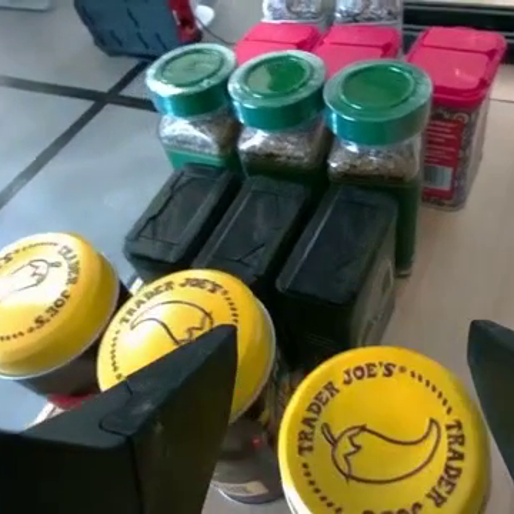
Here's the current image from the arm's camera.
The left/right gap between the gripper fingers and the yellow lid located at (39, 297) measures 9.6 centimeters left.
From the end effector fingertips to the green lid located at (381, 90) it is 12.2 centimeters.
